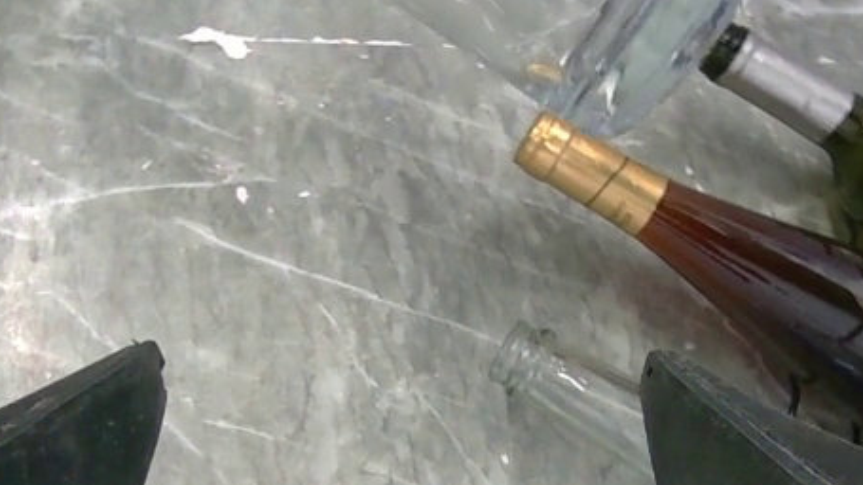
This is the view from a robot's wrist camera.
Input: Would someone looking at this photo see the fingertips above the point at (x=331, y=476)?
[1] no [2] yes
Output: [2] yes
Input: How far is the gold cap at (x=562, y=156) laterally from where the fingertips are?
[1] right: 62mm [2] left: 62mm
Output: [1] right: 62mm
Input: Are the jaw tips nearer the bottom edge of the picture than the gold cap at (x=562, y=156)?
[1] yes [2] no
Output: [1] yes
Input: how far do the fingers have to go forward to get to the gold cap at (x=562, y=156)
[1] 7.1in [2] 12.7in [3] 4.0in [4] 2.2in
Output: [1] 7.1in
